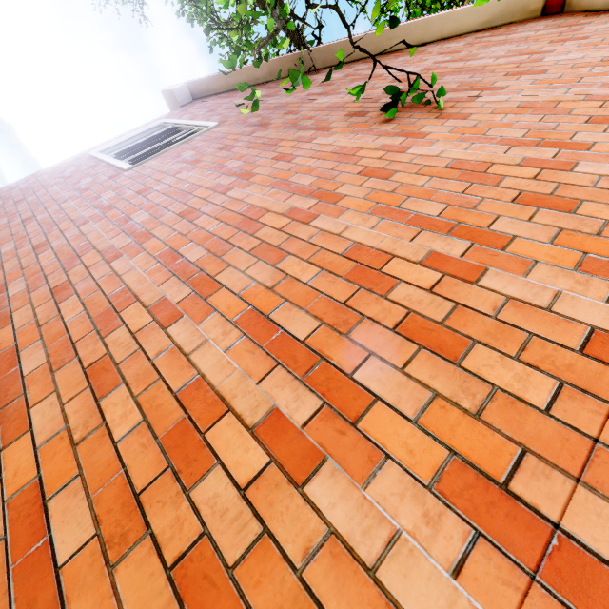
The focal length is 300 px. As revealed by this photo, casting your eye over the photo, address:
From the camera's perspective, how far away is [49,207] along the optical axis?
133 inches

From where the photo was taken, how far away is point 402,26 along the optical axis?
4.50 metres

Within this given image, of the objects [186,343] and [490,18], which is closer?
[186,343]

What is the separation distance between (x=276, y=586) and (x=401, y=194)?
185 cm

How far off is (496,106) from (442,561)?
118 inches

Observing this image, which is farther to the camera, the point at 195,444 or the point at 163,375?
the point at 163,375

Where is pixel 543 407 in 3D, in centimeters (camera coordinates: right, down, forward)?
(68, 29, 87)

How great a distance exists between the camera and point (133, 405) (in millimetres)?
1219

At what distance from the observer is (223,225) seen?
2100 millimetres

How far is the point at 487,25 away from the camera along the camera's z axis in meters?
4.25

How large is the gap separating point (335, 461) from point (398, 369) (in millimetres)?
369

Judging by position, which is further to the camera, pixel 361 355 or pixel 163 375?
pixel 163 375

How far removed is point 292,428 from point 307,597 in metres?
0.40

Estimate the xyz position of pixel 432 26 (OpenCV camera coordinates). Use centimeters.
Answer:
(186, -403, 441)

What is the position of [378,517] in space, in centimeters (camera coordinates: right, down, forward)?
(19, 55, 79)

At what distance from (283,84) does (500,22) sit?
3599mm

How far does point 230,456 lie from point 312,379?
0.37 m

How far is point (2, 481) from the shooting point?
44.3 inches

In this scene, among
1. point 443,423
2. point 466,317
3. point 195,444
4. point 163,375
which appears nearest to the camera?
point 443,423

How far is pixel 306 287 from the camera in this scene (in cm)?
146

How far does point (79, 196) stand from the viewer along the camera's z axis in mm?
3400

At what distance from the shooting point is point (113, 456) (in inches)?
42.8

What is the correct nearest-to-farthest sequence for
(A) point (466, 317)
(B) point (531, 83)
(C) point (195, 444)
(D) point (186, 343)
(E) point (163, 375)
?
(C) point (195, 444)
(A) point (466, 317)
(E) point (163, 375)
(D) point (186, 343)
(B) point (531, 83)
